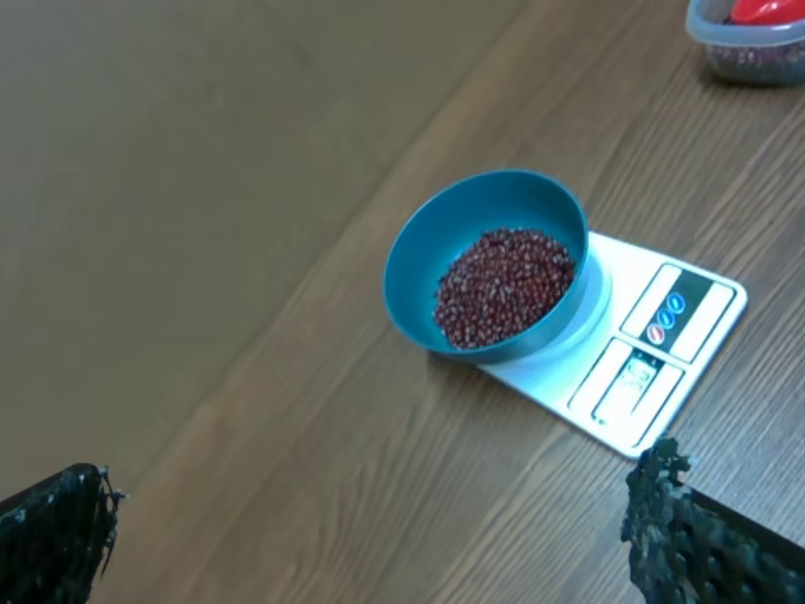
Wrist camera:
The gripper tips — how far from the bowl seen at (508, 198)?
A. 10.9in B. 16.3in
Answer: B. 16.3in
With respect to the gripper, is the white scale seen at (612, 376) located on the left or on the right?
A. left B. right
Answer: B. right
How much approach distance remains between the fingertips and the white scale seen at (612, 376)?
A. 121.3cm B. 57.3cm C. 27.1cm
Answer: C. 27.1cm
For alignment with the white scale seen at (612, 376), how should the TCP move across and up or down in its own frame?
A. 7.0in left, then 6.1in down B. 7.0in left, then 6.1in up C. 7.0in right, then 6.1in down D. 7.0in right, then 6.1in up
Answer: C. 7.0in right, then 6.1in down
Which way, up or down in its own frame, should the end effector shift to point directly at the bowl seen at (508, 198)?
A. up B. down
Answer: B. down
